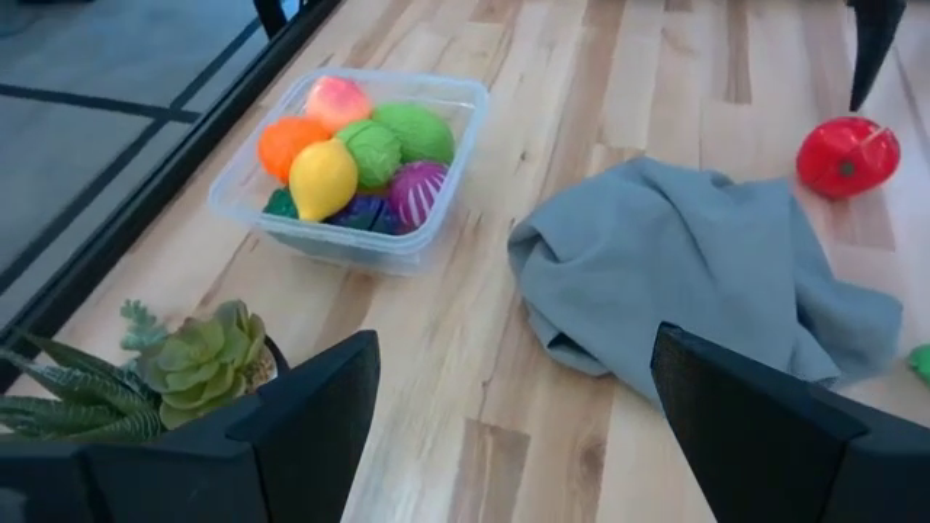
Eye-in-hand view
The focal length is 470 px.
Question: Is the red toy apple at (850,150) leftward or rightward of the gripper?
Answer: Right

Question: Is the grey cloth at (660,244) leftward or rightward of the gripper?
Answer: Right

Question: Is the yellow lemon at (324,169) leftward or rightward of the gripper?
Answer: Left

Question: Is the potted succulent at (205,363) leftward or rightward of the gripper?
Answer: Left

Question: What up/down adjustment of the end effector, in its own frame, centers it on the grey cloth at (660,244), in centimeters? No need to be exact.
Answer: Down by 3 centimeters

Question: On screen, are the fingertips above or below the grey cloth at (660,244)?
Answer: Below

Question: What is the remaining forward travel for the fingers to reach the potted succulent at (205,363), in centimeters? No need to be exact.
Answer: Around 11 centimeters

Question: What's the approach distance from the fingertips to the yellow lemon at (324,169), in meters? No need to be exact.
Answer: Around 0.21 meters

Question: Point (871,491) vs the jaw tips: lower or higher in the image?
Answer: Lower

